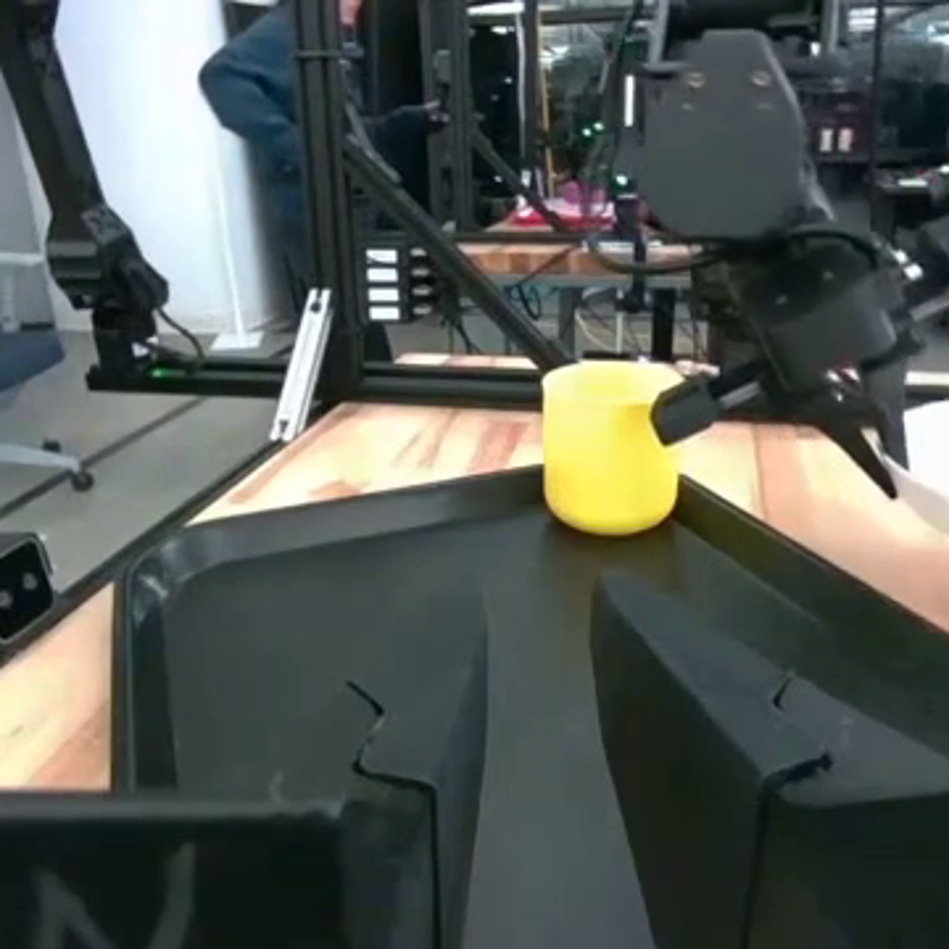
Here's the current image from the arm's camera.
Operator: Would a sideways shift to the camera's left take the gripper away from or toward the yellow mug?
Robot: away from
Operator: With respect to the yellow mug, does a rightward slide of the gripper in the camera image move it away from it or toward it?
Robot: toward it
